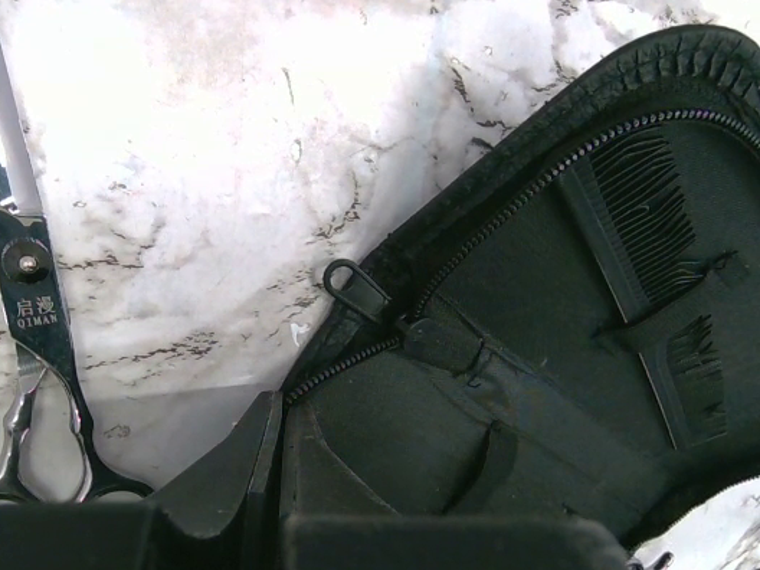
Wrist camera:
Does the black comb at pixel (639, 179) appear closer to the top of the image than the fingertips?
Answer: Yes.
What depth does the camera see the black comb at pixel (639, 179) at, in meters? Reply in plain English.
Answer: Around 0.153 m.
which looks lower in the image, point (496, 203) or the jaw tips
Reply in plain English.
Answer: The jaw tips are lower in the image.
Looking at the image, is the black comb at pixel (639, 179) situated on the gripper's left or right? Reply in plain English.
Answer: I'd say right.
